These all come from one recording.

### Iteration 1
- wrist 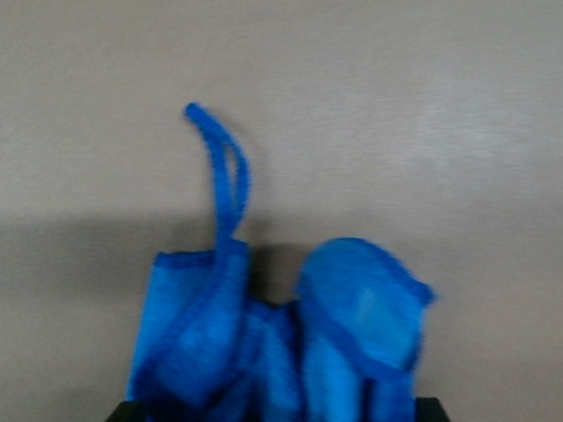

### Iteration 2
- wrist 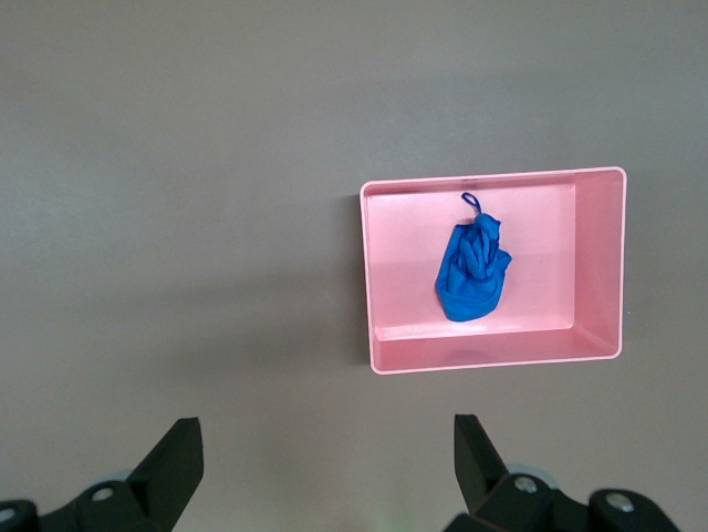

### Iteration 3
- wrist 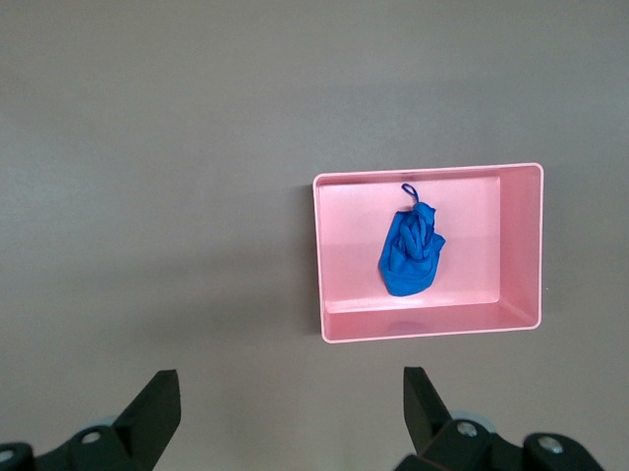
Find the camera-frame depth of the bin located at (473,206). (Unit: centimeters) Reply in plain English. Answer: About 61.8 centimeters from the camera.
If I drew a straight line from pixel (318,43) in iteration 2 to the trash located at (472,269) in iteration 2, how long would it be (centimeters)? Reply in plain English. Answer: About 36.4 centimeters apart.
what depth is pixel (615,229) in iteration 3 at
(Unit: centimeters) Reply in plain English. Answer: The depth is 62.7 centimeters.
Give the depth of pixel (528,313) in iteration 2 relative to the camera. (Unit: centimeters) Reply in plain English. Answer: Roughly 62.7 centimeters from the viewpoint.
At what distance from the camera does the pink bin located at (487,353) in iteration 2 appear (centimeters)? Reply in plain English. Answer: 57.5 centimeters from the camera.
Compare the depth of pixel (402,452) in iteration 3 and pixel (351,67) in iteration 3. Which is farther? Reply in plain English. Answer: Pixel (402,452) in iteration 3 is farther.
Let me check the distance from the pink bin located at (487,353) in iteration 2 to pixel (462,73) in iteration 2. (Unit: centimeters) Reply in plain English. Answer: Approximately 37.7 centimeters.
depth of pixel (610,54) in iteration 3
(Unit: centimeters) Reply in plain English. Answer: The camera is 59.0 centimeters from pixel (610,54) in iteration 3.
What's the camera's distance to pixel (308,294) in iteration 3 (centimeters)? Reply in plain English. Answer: It's roughly 63.1 centimeters from the lens.
